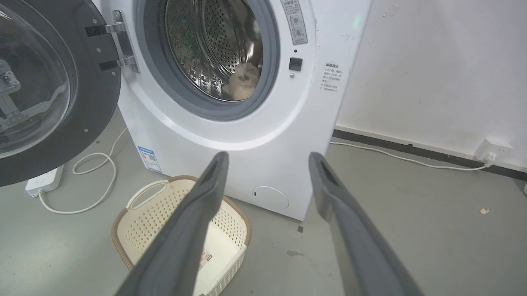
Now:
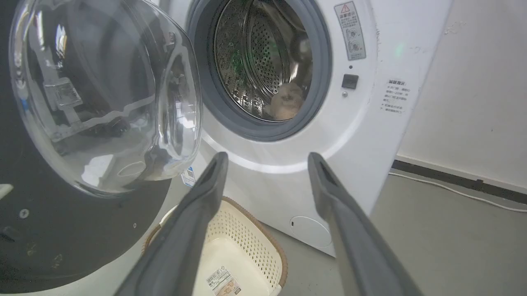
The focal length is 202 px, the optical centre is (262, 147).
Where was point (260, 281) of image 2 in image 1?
[228, 245]
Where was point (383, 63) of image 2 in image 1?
[320, 48]
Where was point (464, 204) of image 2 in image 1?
[398, 165]
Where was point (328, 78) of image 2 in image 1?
[277, 61]
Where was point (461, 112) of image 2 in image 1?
[396, 87]
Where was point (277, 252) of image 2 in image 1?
[242, 219]
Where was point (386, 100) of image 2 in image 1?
[324, 80]
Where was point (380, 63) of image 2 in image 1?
[318, 48]
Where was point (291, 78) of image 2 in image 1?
[248, 57]
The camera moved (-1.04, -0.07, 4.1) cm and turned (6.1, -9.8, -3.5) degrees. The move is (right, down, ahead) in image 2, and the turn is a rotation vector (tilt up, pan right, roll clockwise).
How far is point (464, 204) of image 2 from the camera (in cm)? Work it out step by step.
In image 1: (398, 165)
Lens distortion: too large to triangulate
Depth: about 70.4 cm
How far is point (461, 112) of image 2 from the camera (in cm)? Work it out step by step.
In image 1: (396, 87)
Lens distortion: too large to triangulate
Depth: about 66.8 cm
